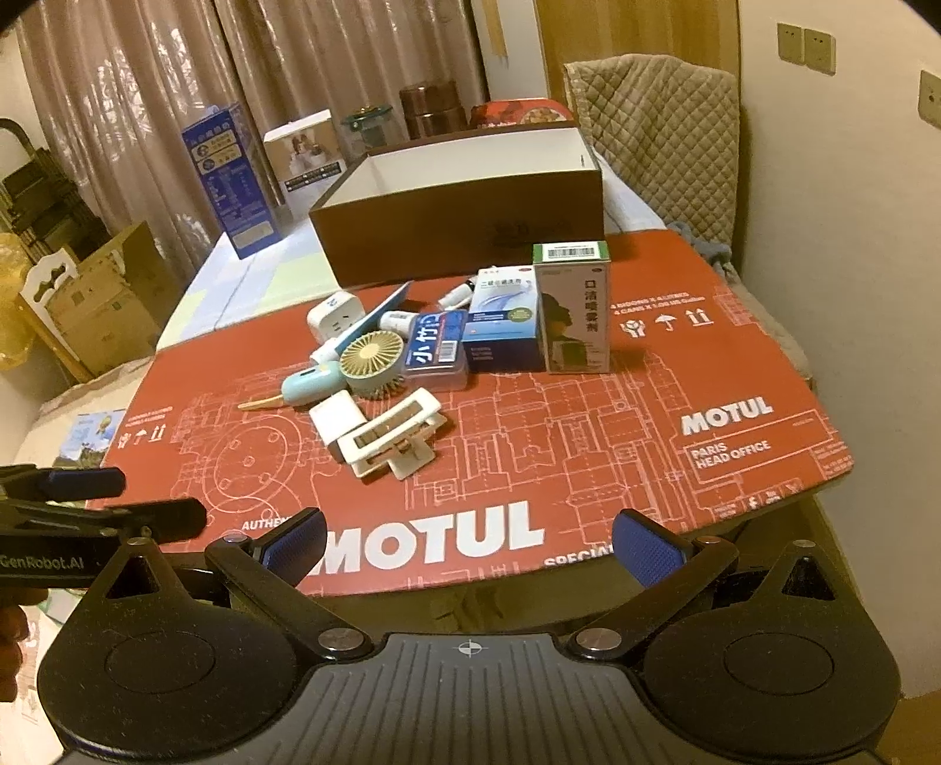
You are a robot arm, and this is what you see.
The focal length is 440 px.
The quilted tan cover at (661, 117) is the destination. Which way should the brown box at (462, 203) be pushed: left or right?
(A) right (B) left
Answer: (A) right
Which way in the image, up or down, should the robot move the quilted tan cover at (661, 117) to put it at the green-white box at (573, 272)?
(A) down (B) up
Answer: (A) down
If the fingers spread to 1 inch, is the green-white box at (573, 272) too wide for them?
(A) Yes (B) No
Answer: (A) Yes
